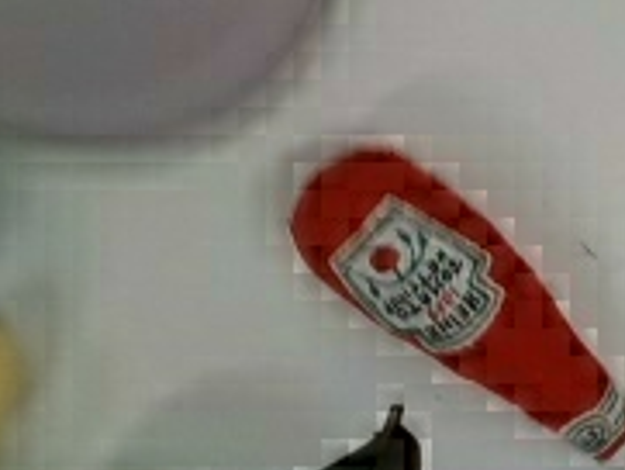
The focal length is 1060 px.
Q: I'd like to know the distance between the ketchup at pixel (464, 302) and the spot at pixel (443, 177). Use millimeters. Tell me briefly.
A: About 62 millimetres.
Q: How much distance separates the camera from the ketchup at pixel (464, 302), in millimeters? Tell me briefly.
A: Maybe 436 millimetres.
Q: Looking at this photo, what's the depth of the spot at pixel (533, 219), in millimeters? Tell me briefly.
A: Estimated at 466 millimetres.
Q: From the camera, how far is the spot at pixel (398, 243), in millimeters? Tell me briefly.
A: Looks like 439 millimetres.
